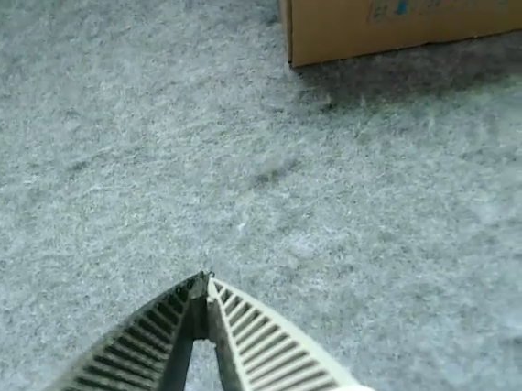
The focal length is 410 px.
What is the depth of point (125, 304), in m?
0.176
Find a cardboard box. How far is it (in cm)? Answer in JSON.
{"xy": [349, 38], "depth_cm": 18.7}
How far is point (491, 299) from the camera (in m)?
0.153
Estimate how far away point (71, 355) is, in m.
0.172
